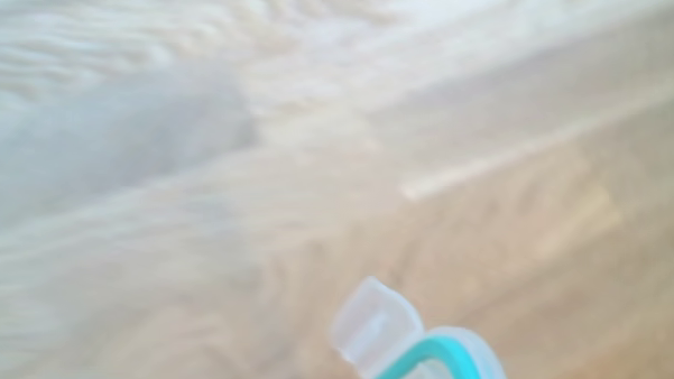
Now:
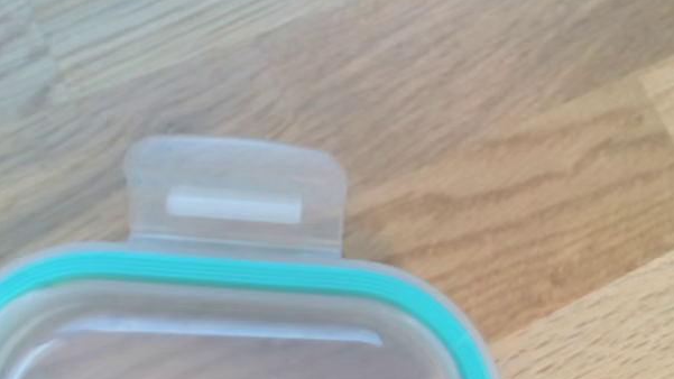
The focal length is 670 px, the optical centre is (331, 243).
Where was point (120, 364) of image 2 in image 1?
out of view
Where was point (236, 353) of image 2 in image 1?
out of view
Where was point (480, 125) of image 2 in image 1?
out of view
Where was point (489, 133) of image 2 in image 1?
out of view
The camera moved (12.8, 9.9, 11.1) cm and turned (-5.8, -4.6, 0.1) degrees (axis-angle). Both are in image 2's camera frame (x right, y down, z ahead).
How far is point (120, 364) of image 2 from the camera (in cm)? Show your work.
Same point in image 1: out of view, so can't triangulate
Depth ≈ 17.0 cm
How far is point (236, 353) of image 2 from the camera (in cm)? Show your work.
Same point in image 1: out of view, so can't triangulate
Depth ≈ 17.4 cm
